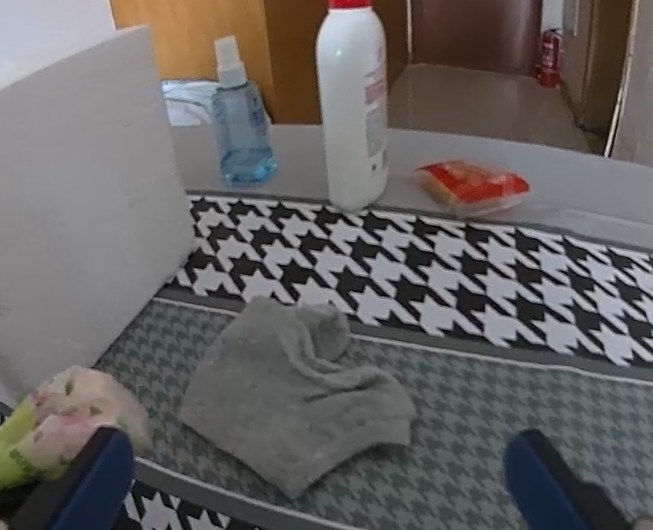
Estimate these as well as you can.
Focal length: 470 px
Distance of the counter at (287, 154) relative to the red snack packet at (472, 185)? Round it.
0.18 m
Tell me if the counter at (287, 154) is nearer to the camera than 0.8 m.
Yes
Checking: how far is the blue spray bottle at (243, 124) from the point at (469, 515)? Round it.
0.32 m
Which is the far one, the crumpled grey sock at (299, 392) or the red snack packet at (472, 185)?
The red snack packet
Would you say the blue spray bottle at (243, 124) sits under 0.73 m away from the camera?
Yes
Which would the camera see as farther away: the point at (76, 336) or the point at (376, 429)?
The point at (76, 336)
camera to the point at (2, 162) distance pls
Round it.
0.16 m
